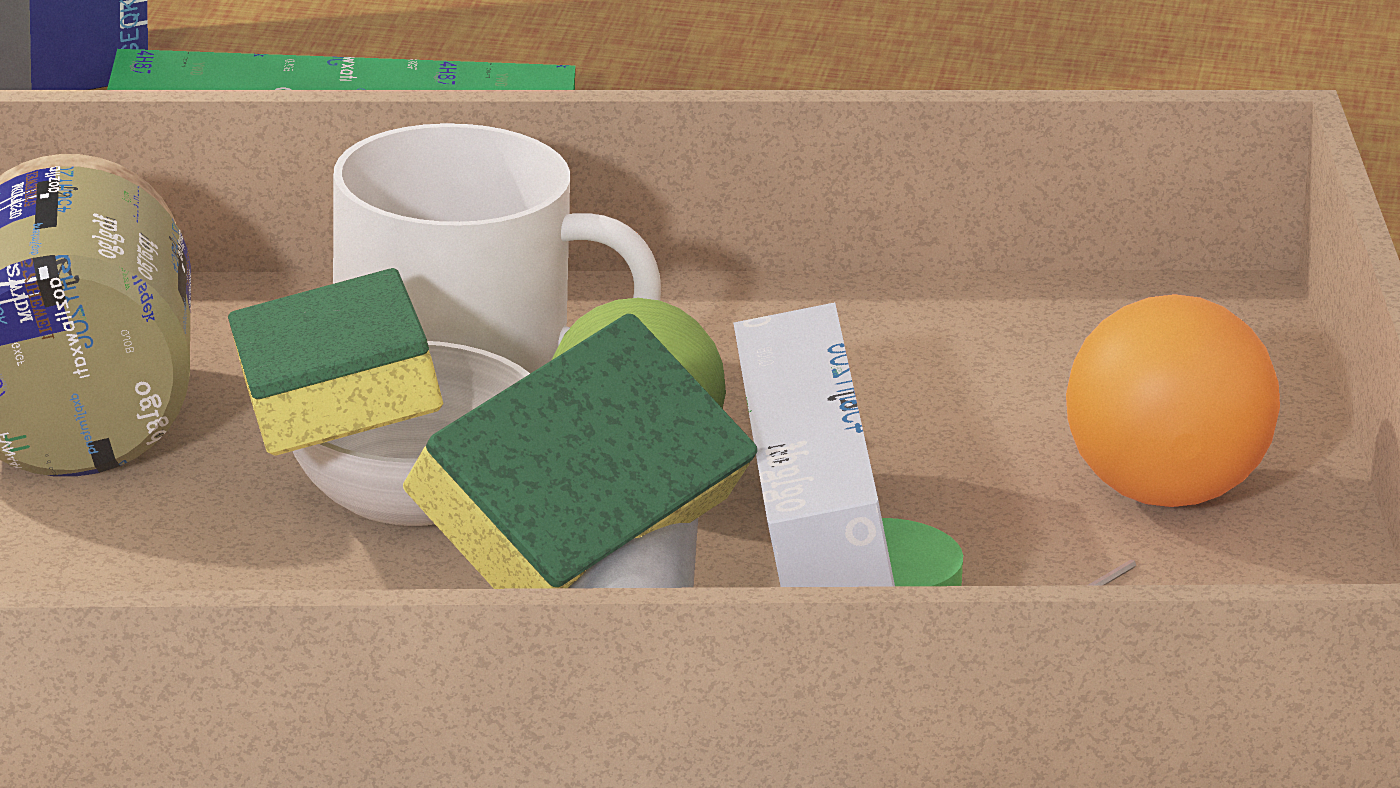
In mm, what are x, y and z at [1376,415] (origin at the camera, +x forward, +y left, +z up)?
(2262, -245, -8)

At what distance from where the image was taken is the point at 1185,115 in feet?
7.854

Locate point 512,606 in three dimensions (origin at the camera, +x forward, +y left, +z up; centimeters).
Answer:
(202.7, 6.1, -6.9)

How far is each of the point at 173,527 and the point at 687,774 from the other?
0.827ft

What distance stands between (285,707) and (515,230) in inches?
11.19

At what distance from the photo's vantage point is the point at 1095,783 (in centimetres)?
207.3

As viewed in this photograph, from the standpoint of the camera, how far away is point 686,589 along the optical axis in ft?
6.691

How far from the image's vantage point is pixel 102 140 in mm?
2369

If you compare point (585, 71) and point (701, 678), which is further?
point (585, 71)

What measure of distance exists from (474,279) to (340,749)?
27.1 centimetres

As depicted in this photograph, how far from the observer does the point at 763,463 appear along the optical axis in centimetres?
212.0

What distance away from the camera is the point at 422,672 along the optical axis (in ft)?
6.681

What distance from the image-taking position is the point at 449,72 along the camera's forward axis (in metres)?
2.527

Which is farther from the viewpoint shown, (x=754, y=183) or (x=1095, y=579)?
(x=754, y=183)

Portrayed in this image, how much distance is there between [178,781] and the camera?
2.049 meters

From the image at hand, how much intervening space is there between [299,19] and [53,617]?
0.643m

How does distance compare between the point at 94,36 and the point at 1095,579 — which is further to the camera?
the point at 94,36
